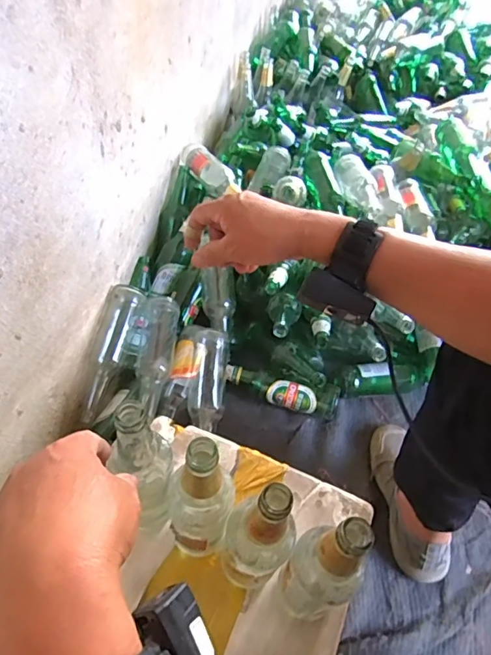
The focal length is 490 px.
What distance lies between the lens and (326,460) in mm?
901

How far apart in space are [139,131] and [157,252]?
27.8 cm

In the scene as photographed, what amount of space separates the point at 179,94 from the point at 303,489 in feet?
2.764

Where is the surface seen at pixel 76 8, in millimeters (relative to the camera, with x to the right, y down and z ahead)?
(-215, -407, 618)

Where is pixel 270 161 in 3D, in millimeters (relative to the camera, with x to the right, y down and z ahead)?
(60, -393, 1153)

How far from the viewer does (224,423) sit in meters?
0.930

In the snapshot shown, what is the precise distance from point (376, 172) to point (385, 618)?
0.851m

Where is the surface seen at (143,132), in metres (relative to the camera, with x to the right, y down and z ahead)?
(-0.189, -0.362, 0.902)

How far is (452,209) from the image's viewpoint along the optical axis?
1119mm

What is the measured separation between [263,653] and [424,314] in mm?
410

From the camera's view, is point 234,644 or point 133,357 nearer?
point 234,644

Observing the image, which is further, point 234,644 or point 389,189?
point 389,189

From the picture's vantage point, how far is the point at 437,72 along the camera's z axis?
162.1cm

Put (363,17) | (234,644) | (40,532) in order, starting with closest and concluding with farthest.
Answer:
1. (40,532)
2. (234,644)
3. (363,17)

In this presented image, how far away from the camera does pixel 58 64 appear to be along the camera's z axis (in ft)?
2.009

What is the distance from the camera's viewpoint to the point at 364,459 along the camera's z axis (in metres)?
0.896

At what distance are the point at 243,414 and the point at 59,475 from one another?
68.7 centimetres

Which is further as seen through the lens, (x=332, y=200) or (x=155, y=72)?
(x=332, y=200)

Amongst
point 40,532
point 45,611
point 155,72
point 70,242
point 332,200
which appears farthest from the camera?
point 332,200

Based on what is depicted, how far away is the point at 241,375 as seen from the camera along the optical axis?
97.4 cm

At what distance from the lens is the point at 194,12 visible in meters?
1.008

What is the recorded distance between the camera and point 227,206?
48.3 cm

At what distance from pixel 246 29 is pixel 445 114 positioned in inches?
24.74
